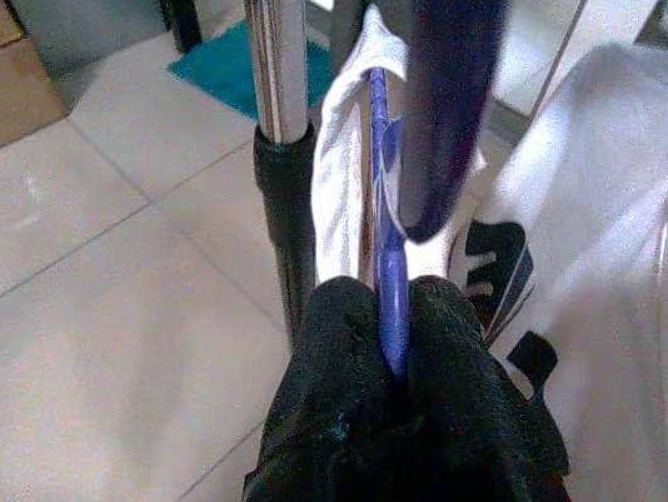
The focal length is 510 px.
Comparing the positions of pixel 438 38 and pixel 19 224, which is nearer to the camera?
pixel 438 38

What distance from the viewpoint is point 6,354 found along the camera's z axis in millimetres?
887

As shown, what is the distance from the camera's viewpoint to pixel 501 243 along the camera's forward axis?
0.26 m

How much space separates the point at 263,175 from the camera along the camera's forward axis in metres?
0.24

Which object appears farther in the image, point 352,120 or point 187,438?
point 187,438

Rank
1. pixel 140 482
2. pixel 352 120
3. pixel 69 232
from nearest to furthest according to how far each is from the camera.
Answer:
pixel 352 120 → pixel 140 482 → pixel 69 232

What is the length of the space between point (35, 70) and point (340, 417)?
1252mm

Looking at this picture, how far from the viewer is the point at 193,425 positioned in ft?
2.72

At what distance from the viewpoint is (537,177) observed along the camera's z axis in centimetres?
24.4

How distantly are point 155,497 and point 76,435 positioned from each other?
17.1 cm

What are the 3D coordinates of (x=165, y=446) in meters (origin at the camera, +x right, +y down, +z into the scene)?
(-0.270, 0.313, 0.812)

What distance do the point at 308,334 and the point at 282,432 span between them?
1.7 cm

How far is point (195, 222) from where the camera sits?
3.375 feet

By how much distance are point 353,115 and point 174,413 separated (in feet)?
2.55

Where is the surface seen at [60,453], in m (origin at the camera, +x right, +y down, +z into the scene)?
(-0.433, 0.322, 0.806)

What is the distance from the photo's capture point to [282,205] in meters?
0.26

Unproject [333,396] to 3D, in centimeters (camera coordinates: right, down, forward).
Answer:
(0.0, 1.8, 6.3)

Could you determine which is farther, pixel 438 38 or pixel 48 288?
pixel 48 288

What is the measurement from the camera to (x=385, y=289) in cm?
7.8

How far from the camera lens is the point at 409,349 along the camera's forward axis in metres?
0.07

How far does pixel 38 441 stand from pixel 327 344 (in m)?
0.93

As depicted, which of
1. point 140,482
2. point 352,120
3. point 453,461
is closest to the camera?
point 453,461
